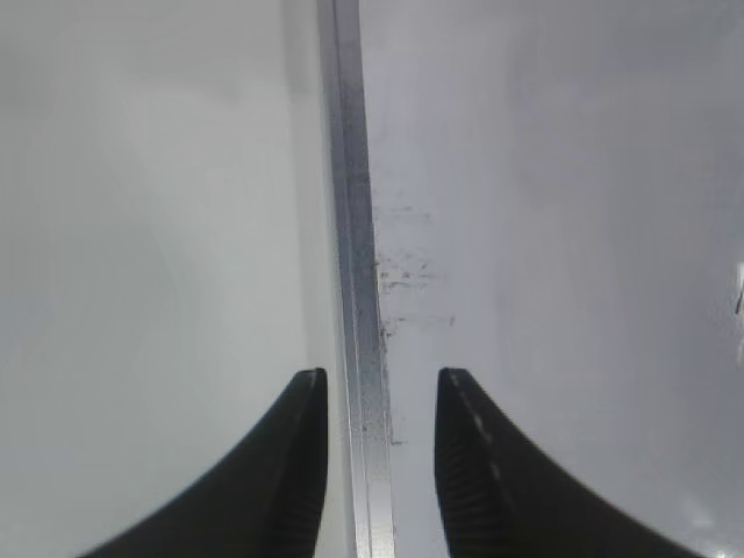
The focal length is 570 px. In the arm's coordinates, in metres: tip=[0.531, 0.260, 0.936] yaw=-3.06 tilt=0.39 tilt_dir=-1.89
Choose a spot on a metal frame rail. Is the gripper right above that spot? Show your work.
Metal frame rail: pixel (355, 292)
Where the gripper would land: (331, 334)
Gap right in the picture ≈ 0.011 m
Gap up in the picture ≈ 0.019 m
Picture right, in the arm's axes = (cos(yaw), sin(yaw)) = (cos(-3.06), sin(-3.06)) = (-0.997, -0.082)
Picture up, in the arm's axes = (-sin(yaw), cos(yaw)) = (0.082, -0.997)
Move = gap right · picture right + gap up · picture up = 0.011 · (-0.997, -0.082) + 0.019 · (0.082, -0.997) = (-0.009, -0.020) m
Goal = tip + move = (0.531, 0.260) + (-0.009, -0.020) = (0.522, 0.240) m
Length of the move = √((-0.009)² + (-0.020)²) = 0.022 m
Lined up (within 0.02 m)? 0.022 ≥ 0.02, so no
